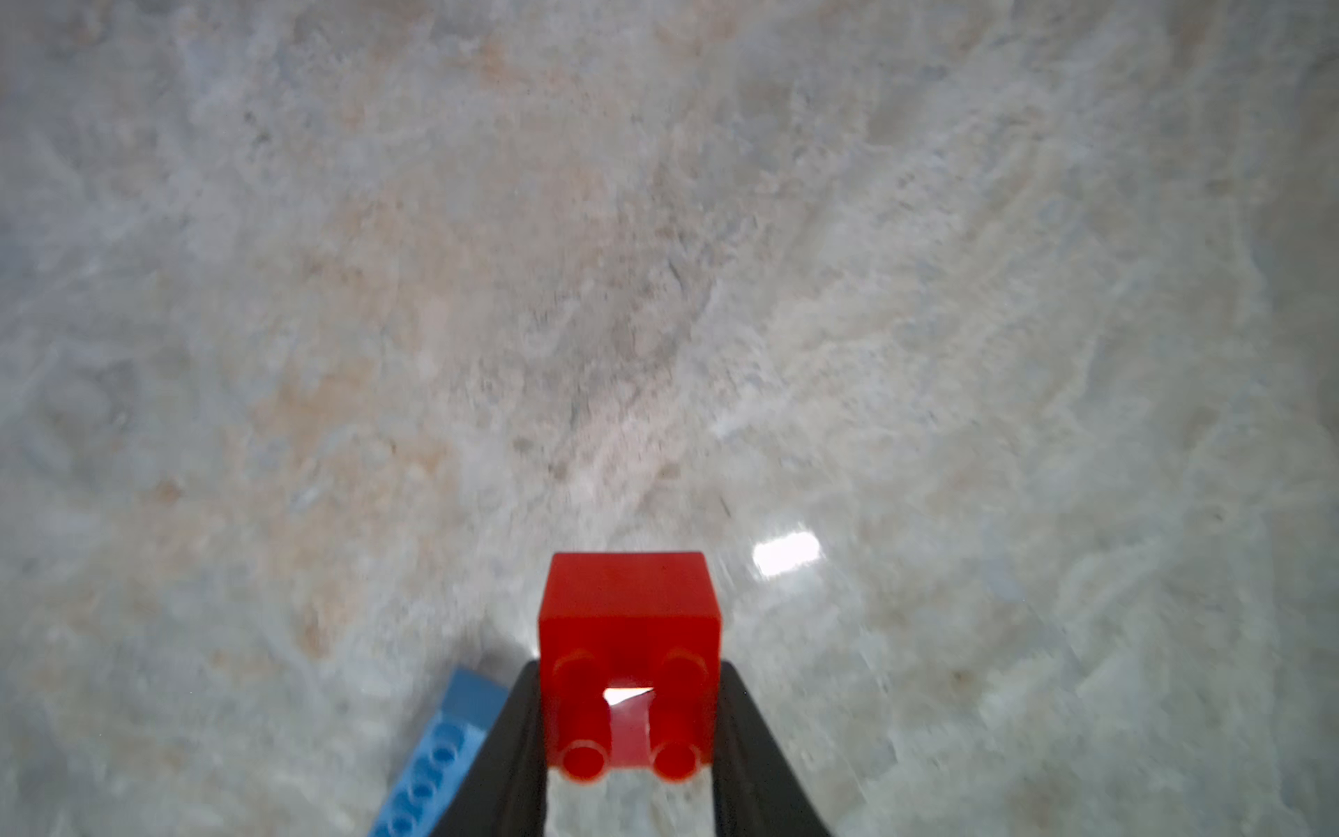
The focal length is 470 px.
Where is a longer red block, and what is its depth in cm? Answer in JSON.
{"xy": [616, 637], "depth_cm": 7.8}
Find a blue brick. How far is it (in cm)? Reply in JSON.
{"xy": [425, 789], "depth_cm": 15.4}
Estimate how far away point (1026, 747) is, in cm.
18.3
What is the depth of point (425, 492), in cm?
14.7
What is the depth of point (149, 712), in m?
0.17
